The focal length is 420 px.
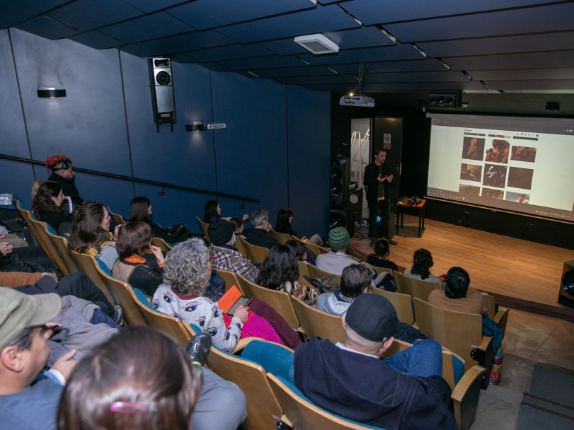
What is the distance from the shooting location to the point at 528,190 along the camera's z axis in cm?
893

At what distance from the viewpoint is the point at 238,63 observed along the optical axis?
6.09 metres

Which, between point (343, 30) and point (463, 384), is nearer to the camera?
point (463, 384)

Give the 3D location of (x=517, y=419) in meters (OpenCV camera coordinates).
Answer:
(1.53, 1.36, 2.79)

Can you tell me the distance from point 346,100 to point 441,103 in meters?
1.54

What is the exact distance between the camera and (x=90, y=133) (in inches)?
221

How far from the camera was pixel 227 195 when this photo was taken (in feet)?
24.3

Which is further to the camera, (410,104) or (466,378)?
(410,104)

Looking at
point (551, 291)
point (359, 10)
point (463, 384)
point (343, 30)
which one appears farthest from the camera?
point (551, 291)

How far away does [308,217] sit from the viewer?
9.30m

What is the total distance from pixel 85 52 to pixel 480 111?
7.75 metres

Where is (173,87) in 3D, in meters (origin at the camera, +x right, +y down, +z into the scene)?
(-1.69, -1.91, 6.37)

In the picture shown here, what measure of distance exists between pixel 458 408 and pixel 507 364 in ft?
7.35

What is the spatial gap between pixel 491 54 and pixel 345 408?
140 inches

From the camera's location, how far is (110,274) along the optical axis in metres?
3.28

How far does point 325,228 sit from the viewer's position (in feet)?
32.1

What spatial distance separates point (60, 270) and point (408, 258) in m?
6.24

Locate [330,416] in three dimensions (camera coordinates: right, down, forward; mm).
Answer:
(159, 730, 1530)

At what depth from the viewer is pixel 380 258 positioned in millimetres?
5386

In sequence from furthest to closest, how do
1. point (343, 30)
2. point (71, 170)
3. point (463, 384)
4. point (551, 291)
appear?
point (551, 291), point (71, 170), point (343, 30), point (463, 384)

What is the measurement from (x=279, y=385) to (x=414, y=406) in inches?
20.5

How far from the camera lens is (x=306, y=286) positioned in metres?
3.49

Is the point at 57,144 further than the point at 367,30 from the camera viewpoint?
Yes
